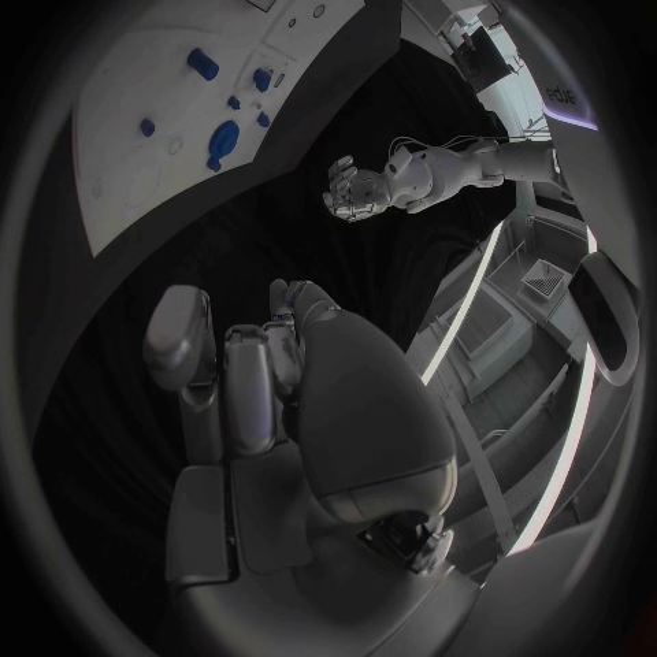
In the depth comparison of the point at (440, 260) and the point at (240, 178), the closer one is the point at (240, 178).
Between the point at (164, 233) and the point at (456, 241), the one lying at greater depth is the point at (456, 241).
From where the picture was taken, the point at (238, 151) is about 296 millimeters away.
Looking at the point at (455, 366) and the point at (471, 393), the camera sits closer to the point at (471, 393).
